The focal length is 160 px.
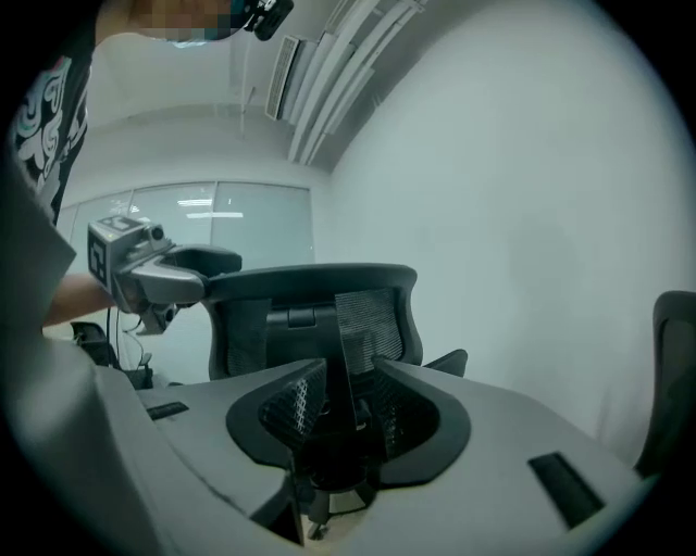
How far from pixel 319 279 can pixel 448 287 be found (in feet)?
2.673

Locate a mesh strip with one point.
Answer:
(357,317)

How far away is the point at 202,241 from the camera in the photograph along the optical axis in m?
1.258

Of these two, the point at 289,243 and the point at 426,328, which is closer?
the point at 426,328

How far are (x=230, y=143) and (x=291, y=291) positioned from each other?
2397 mm

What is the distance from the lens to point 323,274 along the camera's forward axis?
0.146 meters

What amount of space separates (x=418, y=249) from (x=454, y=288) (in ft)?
1.014

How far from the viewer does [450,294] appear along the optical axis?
0.747 meters

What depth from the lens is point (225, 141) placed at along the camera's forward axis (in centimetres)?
133.1

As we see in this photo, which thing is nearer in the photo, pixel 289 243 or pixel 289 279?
pixel 289 279

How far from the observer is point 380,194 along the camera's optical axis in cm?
116.8

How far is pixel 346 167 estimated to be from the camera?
5.211 feet

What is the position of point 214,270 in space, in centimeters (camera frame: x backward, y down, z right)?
(-16.9, -0.6, -16.4)

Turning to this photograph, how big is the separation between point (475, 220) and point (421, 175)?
43.3 cm

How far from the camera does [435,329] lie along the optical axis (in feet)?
2.720

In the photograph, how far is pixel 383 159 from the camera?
1088mm

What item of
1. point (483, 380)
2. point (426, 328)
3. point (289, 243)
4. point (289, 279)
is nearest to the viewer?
point (289, 279)

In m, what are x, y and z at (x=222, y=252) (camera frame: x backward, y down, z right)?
(-0.168, -0.028, -0.152)
